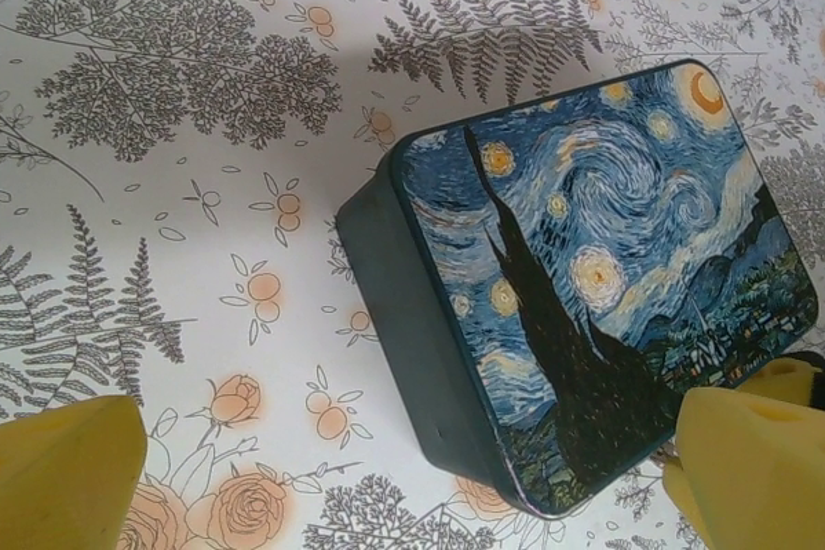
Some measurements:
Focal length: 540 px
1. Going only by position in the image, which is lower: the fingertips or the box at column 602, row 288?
the fingertips
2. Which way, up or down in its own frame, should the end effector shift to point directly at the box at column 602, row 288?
down
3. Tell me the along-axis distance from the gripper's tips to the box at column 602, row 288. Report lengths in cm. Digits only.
9.0
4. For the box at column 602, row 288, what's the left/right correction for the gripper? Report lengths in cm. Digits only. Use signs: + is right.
6.9
